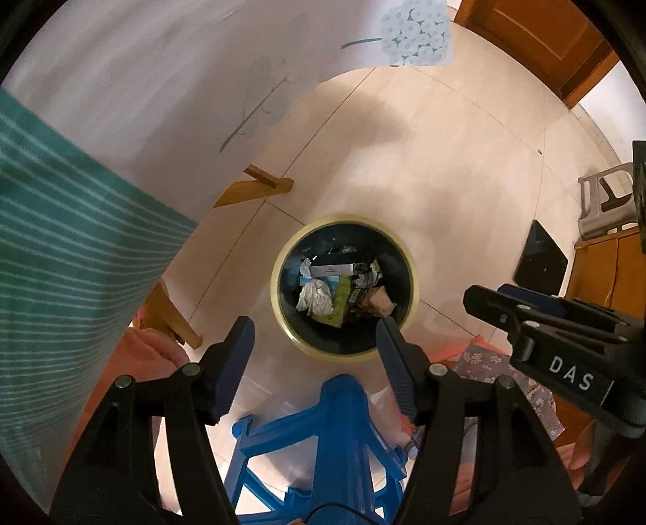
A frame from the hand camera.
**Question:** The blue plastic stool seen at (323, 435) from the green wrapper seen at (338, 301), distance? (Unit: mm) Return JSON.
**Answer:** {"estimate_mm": 303}

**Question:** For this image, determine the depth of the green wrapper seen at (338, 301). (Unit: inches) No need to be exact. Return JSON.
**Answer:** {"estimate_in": 21}

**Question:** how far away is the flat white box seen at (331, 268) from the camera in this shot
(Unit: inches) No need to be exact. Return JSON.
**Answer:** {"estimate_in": 21}

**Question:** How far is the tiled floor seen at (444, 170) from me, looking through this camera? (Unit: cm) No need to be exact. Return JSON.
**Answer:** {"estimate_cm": 66}

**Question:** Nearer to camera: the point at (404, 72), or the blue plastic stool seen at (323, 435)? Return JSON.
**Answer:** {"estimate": "blue plastic stool seen at (323, 435)"}

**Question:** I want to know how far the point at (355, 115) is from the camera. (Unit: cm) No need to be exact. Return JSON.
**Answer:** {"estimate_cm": 72}

